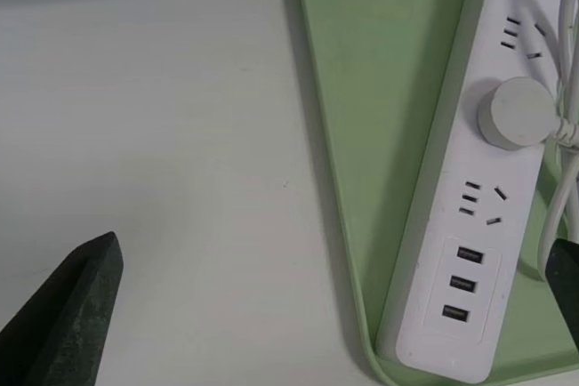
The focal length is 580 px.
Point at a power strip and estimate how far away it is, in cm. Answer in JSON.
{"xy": [456, 262], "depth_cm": 26.5}
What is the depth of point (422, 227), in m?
0.268
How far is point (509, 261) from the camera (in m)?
0.269
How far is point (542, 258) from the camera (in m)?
0.276
